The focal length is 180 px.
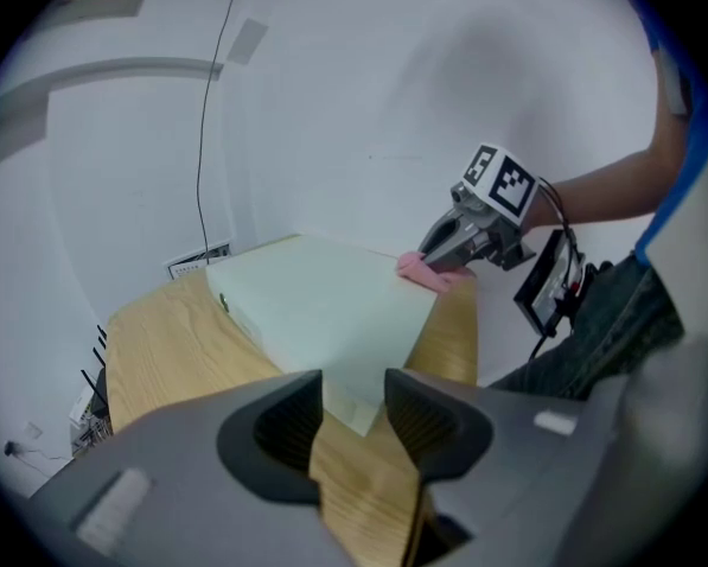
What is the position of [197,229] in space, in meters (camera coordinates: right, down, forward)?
(-0.642, -0.222, 0.574)

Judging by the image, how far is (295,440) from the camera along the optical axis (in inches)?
2.50

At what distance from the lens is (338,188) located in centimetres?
47.3

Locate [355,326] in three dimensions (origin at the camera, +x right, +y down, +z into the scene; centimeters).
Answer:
(0.1, 4.2, 17.0)

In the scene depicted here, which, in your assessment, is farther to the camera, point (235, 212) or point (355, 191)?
point (235, 212)

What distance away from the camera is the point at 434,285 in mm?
229

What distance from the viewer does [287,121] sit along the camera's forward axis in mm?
447

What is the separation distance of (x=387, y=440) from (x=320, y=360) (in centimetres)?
9.3

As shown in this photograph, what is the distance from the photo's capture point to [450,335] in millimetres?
235

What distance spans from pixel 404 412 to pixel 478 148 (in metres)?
0.287

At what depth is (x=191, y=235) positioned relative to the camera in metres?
0.561

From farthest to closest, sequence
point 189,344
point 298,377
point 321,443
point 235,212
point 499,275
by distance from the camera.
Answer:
point 235,212, point 499,275, point 189,344, point 321,443, point 298,377

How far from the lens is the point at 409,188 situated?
381mm

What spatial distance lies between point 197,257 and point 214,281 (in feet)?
1.947

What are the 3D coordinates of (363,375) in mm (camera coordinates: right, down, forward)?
(7, 69, 126)

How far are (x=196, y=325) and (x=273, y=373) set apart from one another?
168mm

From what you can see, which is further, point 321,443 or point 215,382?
point 215,382

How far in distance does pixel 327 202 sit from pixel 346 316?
1.439 feet

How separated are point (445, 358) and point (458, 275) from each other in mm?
122

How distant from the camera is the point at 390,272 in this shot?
0.275 meters

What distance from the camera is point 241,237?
29.24 inches

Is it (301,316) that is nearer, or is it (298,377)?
(298,377)

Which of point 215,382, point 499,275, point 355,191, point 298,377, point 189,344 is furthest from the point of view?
point 355,191
